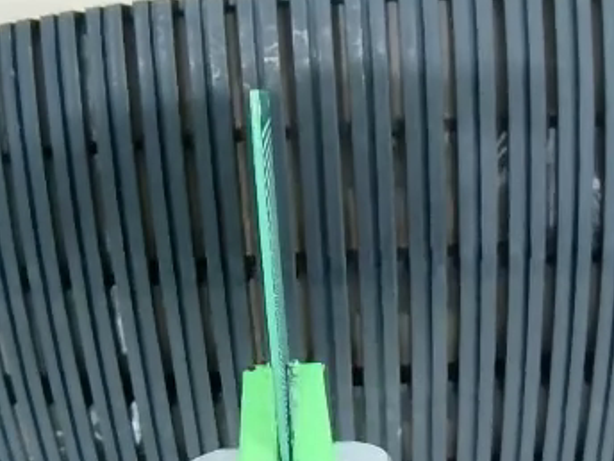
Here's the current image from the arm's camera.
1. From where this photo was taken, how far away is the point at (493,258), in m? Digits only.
0.199
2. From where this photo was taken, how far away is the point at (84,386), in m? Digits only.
0.221
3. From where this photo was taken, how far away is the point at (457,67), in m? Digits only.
0.186
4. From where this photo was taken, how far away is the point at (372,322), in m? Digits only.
0.206
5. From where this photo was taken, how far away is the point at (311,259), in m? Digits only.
0.202
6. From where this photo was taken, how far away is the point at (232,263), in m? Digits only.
0.206
